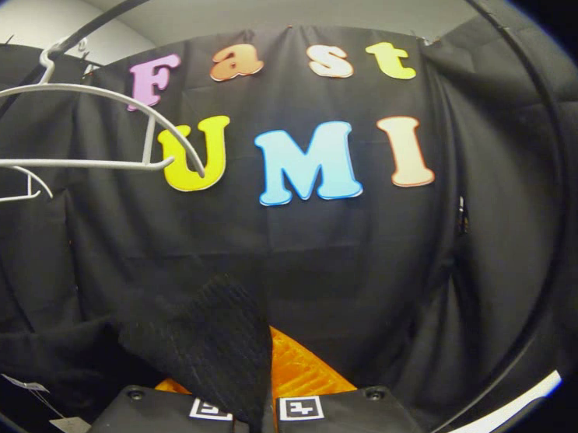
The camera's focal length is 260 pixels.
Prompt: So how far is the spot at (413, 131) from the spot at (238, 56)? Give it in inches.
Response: Estimated: 35 inches.

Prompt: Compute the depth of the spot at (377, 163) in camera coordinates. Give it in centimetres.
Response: Somewhere near 89 centimetres.

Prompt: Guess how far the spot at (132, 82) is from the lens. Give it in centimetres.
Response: Its depth is about 97 centimetres.

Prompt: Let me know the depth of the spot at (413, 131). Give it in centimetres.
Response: Roughly 85 centimetres.

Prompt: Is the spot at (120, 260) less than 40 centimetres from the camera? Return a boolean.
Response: false

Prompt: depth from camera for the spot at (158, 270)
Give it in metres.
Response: Somewhere near 1.01 metres.

